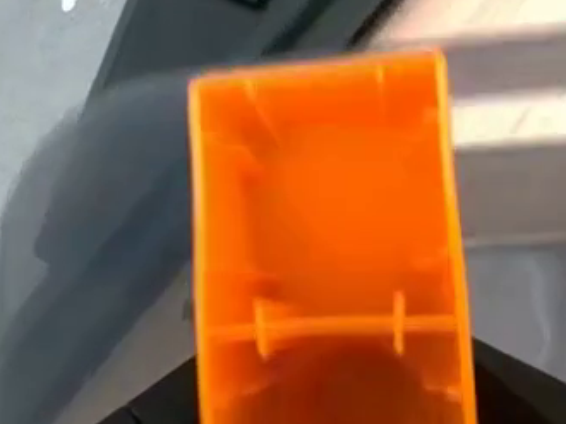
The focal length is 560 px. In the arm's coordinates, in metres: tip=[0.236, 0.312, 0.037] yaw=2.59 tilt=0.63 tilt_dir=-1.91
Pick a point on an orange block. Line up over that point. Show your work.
Orange block: pixel (325, 236)
Spot straight below the gripper: (338, 353)
Gap right in the picture ≈ 0.000 m
Gap up in the picture ≈ 0.015 m
Picture right, in the arm's axes = (cos(yaw), sin(yaw)) = (cos(2.59), sin(2.59)) = (-0.852, 0.524)
Picture up, in the arm's axes = (-sin(yaw), cos(yaw)) = (-0.524, -0.852)
Move = gap right * picture right + gap up * picture up = 0.000 * (-0.852, 0.524) + 0.015 * (-0.524, -0.852) = (-0.008, -0.013) m
New position = tip + move = (0.236, 0.312) + (-0.008, -0.013) = (0.228, 0.299) m
Distance to move = sqrt((-0.008)^2 + (-0.013)^2) = 0.015 m
Lined up before the move (within 0.02 m)? 0.015 < 0.02, so yes
